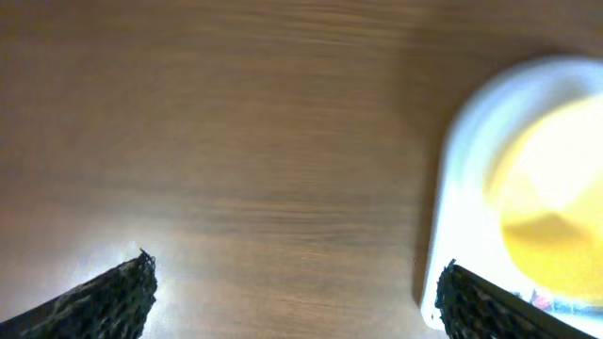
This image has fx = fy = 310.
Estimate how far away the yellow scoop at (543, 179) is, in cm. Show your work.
Real size ~ 10.7 cm
Edges: (543, 118), (543, 286)
Size in pixels = 286 - 118 = 168 px
Distance from the camera = focal length * real size / size in pixels = 310 * 10.7 / 168 = 19.7 cm
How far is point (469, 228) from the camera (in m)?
0.238
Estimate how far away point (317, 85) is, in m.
0.254
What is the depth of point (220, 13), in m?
0.251
